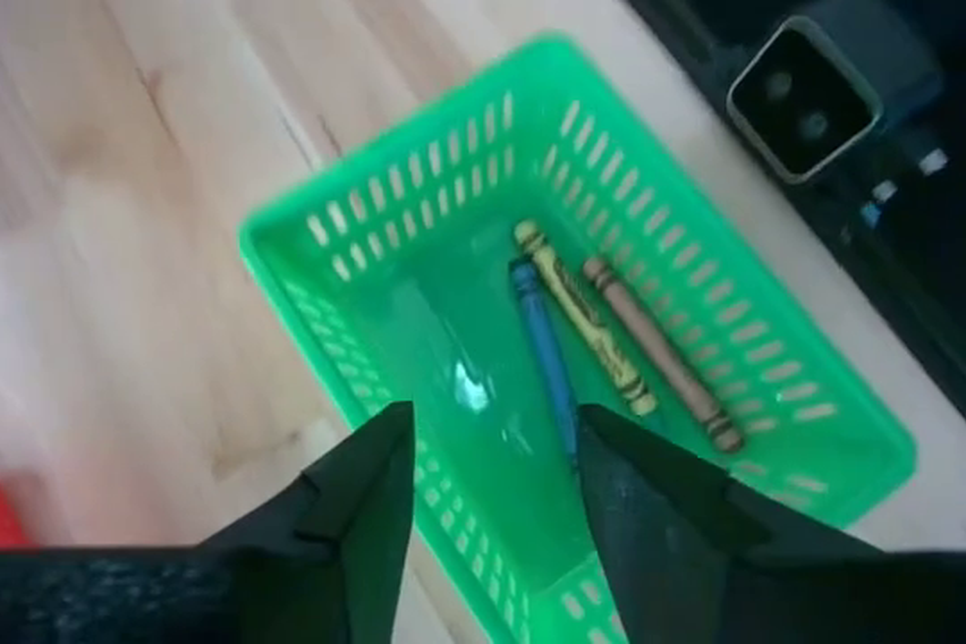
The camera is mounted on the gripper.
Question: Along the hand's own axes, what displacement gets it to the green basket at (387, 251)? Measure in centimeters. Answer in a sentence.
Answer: The green basket at (387, 251) is 3.0 centimetres to the left, 1.2 centimetres up and 9.9 centimetres forward.

